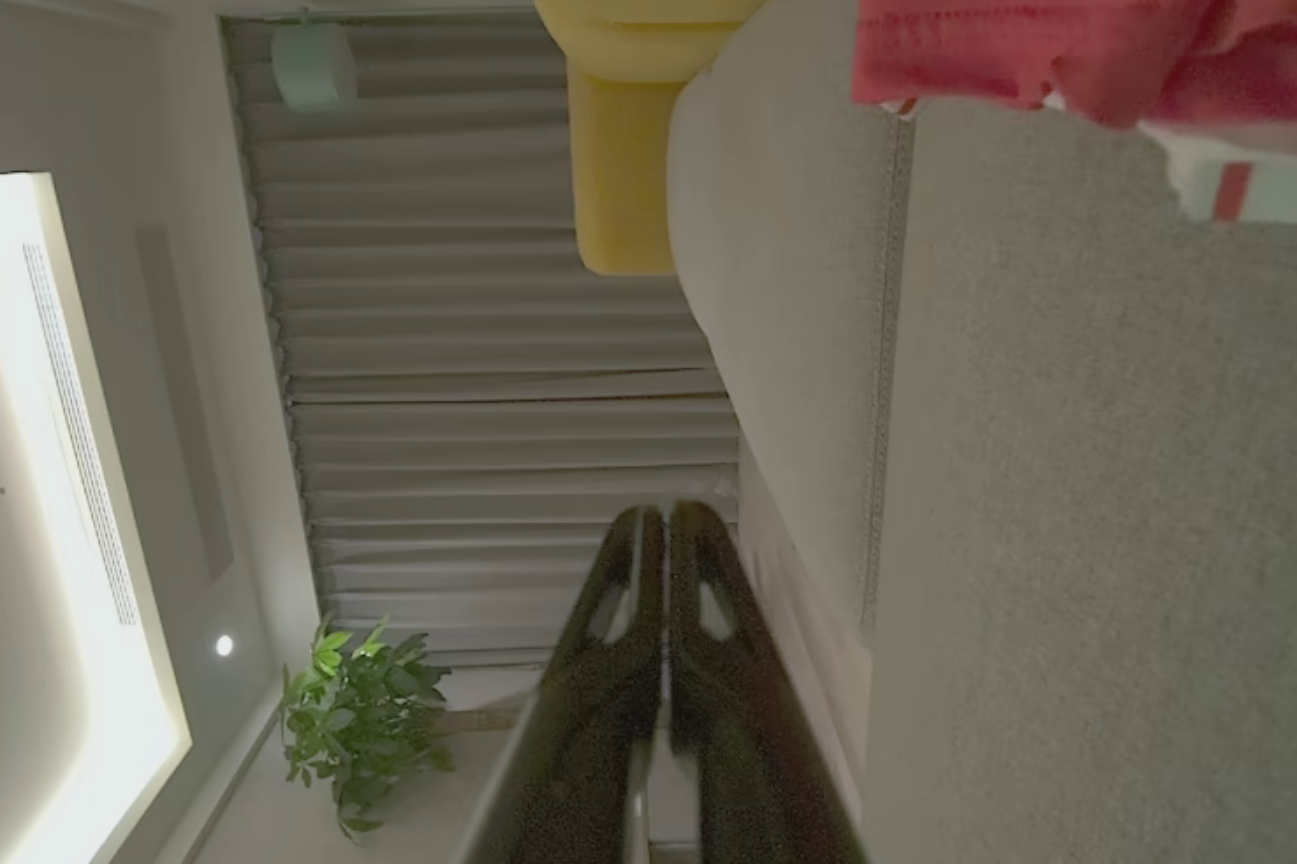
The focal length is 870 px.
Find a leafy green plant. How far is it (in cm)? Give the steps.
Position in the image: (363, 699)
Endpoints: (290, 778), (430, 665)
Span in the image = sqrt((430 - 290)^2 + (778 - 665)^2) = 180 px
Real span: about 73.9 cm
Depth = focal length * real span / span in the image = 870 * 73.9 / 180 = 357.2 cm
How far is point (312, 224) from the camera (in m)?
3.63
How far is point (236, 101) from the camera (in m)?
3.46
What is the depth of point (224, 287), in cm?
366.1
